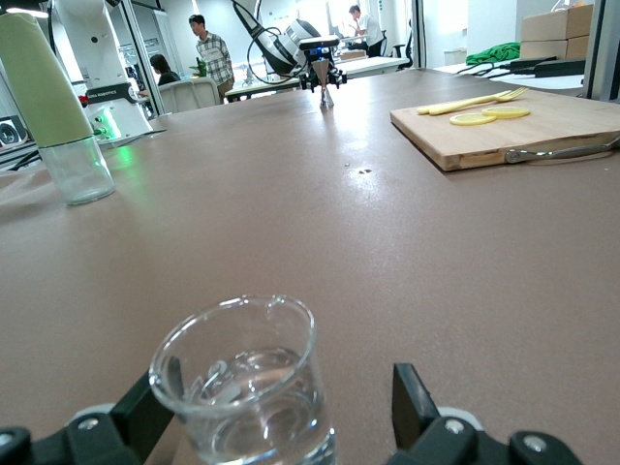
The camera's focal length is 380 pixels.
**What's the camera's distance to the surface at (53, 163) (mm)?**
The depth is 498mm.

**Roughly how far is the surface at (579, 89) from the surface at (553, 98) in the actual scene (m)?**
About 0.108m apart.

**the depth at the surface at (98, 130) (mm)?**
Roughly 997mm.

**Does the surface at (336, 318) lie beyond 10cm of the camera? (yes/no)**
Yes.

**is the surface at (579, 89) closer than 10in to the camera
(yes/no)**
No.

